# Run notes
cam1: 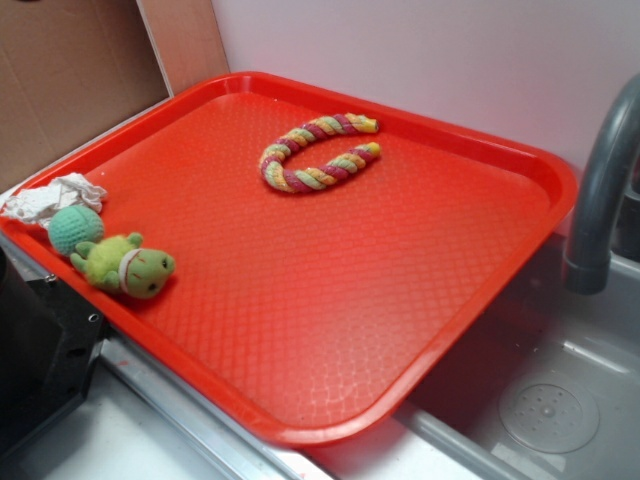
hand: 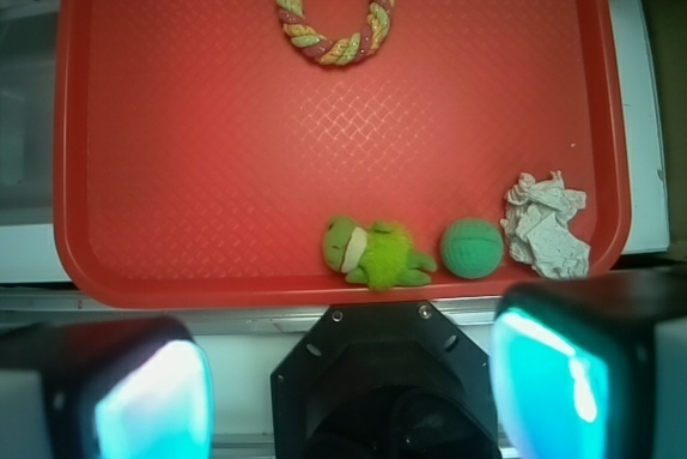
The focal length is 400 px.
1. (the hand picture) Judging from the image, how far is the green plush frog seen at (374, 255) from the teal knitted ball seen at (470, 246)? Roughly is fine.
6cm.
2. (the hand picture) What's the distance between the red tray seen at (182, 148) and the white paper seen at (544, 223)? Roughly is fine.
25cm.
